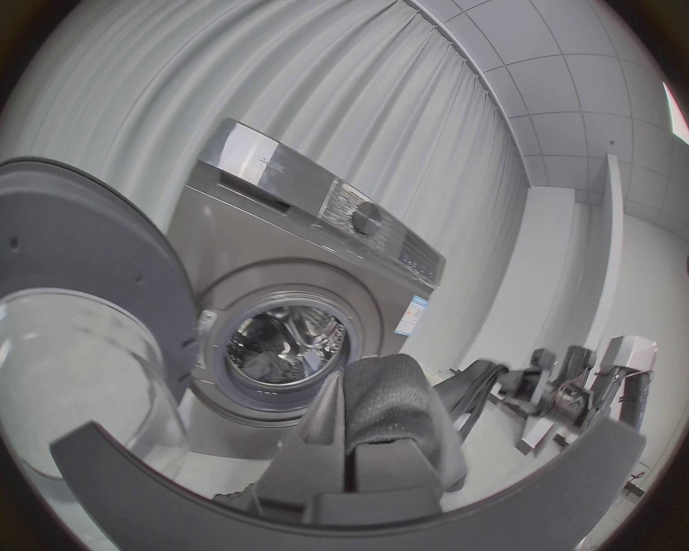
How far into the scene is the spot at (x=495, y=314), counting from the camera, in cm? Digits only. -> 189.2
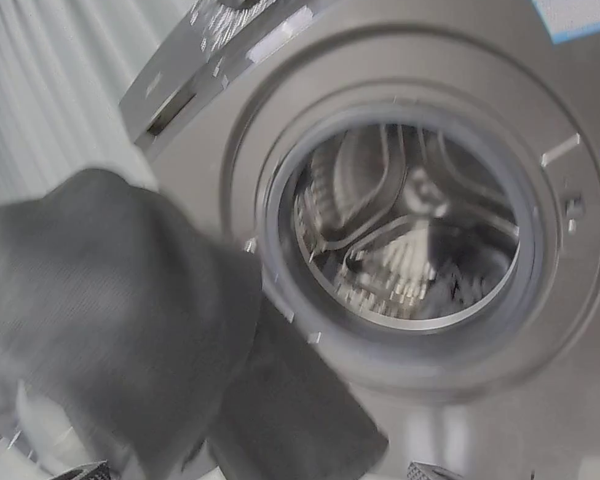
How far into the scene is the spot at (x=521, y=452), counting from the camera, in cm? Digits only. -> 34.1
